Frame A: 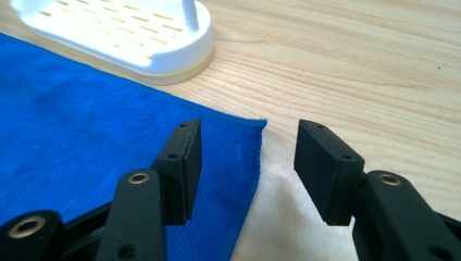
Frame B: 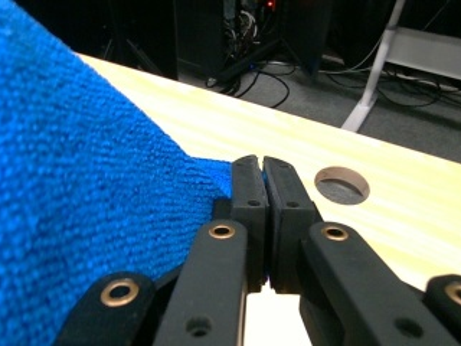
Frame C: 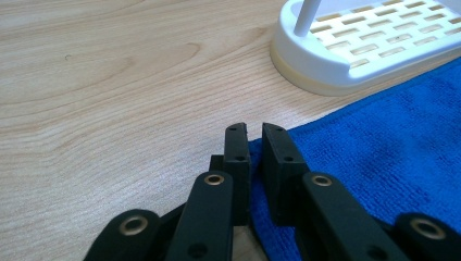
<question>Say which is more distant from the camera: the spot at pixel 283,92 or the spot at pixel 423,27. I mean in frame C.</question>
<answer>the spot at pixel 423,27</answer>
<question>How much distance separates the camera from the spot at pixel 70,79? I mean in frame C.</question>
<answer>13.0 cm</answer>
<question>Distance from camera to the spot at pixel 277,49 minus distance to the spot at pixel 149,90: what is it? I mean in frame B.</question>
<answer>149.1 cm</answer>
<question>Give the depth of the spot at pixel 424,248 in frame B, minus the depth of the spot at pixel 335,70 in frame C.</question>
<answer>11.3 cm</answer>
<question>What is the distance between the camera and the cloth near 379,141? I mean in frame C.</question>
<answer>10.7 cm</answer>
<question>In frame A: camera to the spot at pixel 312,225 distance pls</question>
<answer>11.0 cm</answer>
